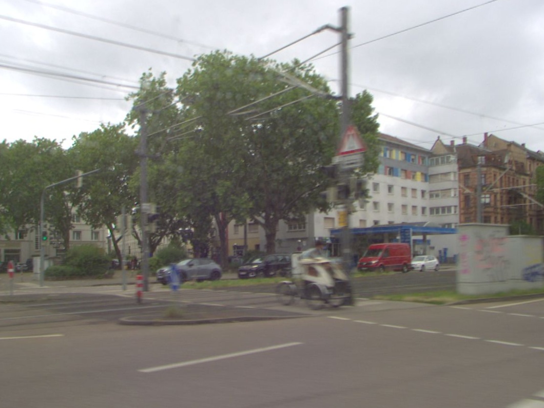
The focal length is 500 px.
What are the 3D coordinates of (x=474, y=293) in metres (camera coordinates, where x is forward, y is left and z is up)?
(15.32, -5.92, -2.56)

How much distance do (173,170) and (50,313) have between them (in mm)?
33424

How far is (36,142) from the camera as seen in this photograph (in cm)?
6363

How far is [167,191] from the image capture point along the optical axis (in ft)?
179

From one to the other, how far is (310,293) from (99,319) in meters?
5.10

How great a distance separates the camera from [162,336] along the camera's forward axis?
27.8 feet

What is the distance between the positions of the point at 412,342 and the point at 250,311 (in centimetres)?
430

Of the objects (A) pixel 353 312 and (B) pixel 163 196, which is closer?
(A) pixel 353 312

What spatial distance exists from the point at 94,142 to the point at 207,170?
24447mm

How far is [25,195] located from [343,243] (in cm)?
4425

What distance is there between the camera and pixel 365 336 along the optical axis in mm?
8926

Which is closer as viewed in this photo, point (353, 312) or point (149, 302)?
point (353, 312)

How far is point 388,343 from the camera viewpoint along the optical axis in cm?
833

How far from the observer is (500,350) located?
26.0 feet

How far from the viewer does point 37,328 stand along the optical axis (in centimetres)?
925

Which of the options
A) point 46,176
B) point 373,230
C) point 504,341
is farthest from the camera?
point 373,230

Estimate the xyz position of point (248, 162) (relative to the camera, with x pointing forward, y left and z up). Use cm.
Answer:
(4595, 223, 352)

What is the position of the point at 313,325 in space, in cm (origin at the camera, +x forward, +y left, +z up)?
(1005, -81, -234)

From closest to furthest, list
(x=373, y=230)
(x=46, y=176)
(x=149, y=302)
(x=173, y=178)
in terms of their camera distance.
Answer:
(x=149, y=302)
(x=173, y=178)
(x=46, y=176)
(x=373, y=230)

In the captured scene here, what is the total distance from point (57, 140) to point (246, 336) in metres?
61.6

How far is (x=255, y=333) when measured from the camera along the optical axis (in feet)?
29.3

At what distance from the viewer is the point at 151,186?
46948 millimetres

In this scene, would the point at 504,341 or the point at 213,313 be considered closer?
the point at 504,341
